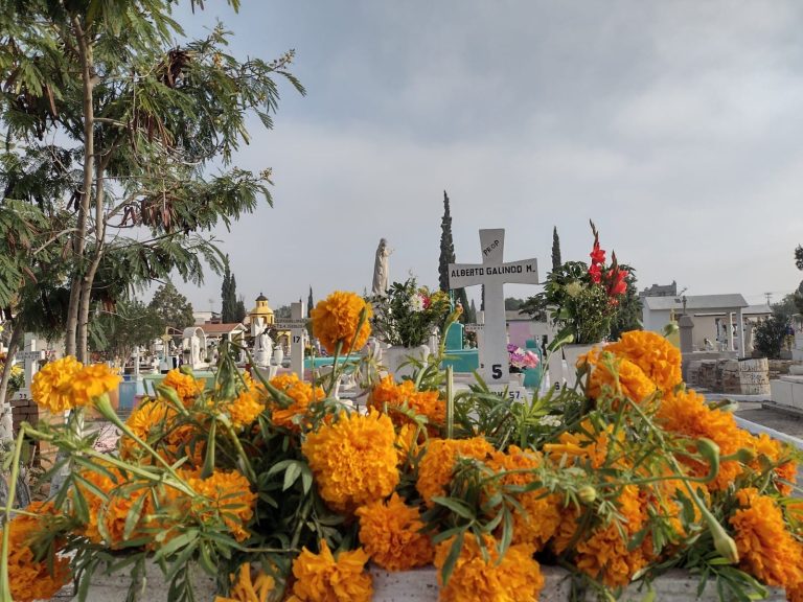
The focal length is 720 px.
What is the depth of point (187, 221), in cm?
493.5
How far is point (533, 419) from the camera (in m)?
1.93
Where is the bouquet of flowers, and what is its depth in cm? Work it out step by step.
Pixel: (583, 296)
Edges: (558, 337), (614, 253)
Apparent size = sqrt((614 - 558)^2 + (337 - 253)^2) = 101 px
Actual size: about 65.9 cm
Distance from the camera = focal length * actual size / apparent size = 720 * 65.9 / 101 = 469.8 cm
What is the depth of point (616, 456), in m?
1.77
